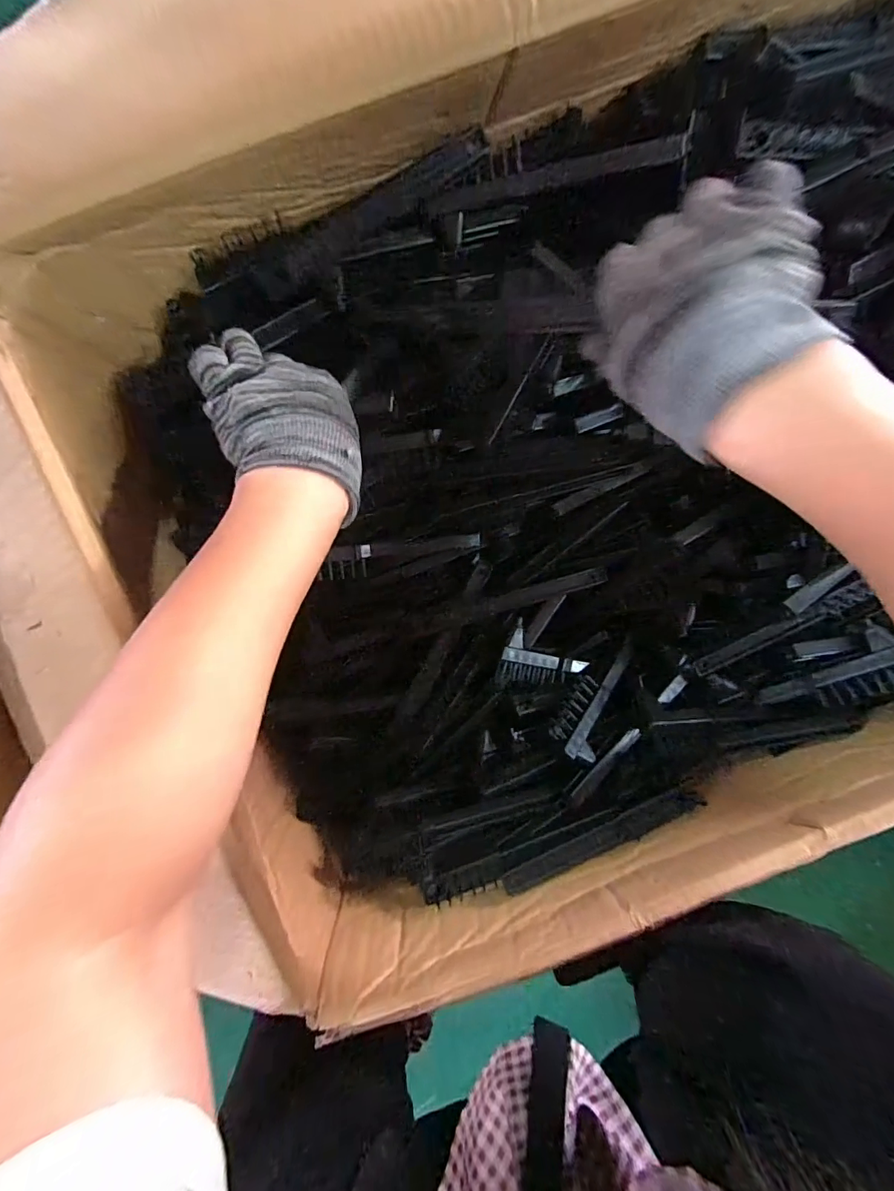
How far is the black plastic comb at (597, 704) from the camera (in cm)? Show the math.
Opposite edges: (627, 639), (583, 763)
Real size ≈ 11.9 cm
Size in the image = √((627 - 583)² + (763 - 639)²) = 132 px
Focal length ≈ 470 px
Distance from the camera = focal length · real size / size in the image = 470 · 11.9 / 132 = 42.4 cm
